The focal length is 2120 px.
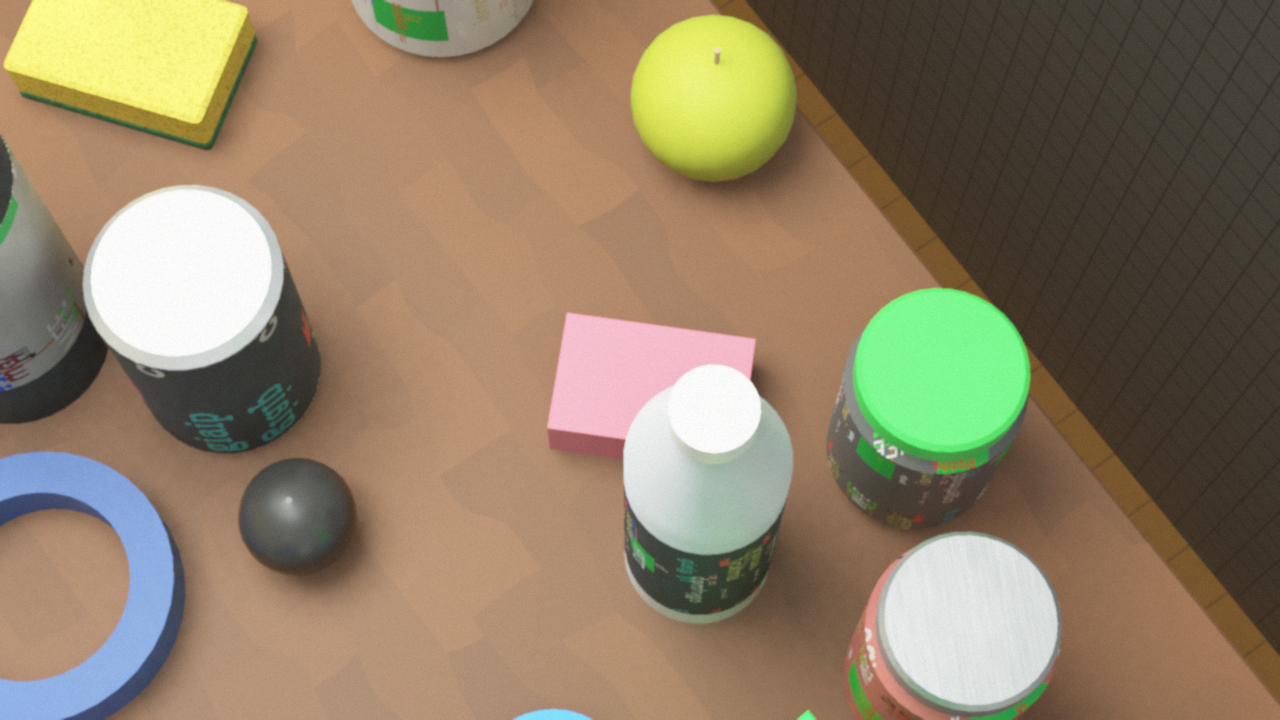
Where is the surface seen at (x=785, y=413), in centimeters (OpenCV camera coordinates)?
(6.0, 2.2, 88.0)

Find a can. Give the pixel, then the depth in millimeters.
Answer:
[204,317], 776 millimeters

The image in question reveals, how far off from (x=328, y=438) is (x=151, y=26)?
19.6cm

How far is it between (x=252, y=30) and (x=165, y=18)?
0.038m

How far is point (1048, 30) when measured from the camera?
143.6 centimetres

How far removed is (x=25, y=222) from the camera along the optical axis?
76.6 centimetres

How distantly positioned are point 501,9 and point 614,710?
0.992 feet

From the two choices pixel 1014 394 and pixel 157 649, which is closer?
pixel 1014 394

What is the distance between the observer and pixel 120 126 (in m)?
0.924

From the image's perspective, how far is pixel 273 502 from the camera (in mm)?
818

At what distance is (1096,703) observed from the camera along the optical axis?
0.839 m

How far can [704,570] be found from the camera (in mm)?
770

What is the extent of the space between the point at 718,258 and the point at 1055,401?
93.3 cm

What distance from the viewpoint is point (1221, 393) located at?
1.524 m

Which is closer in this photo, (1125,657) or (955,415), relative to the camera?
(955,415)

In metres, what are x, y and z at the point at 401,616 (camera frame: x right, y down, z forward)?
(-0.096, 0.103, 0.850)

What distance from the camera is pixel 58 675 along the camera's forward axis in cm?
81.7

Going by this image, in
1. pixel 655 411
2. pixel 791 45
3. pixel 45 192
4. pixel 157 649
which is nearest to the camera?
pixel 655 411
